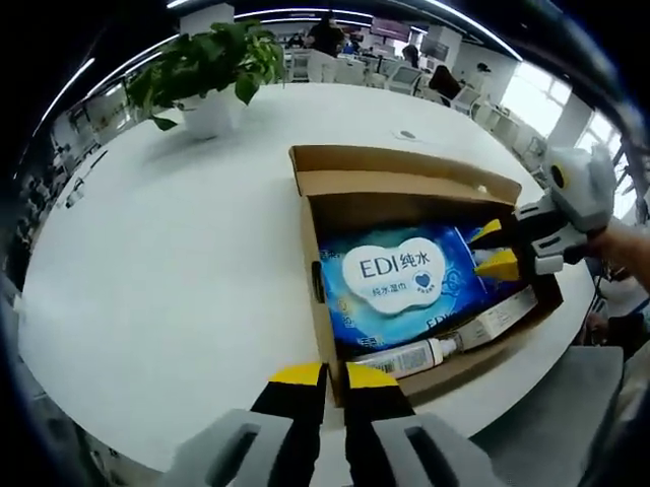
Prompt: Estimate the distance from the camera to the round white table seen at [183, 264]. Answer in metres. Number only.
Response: 0.217

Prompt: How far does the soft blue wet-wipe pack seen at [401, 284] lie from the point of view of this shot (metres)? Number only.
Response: 0.193

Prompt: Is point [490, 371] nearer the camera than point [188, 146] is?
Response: Yes.

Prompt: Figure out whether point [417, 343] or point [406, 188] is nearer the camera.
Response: point [417, 343]

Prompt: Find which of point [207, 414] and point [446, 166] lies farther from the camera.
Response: point [446, 166]

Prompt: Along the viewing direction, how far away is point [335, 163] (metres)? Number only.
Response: 0.289

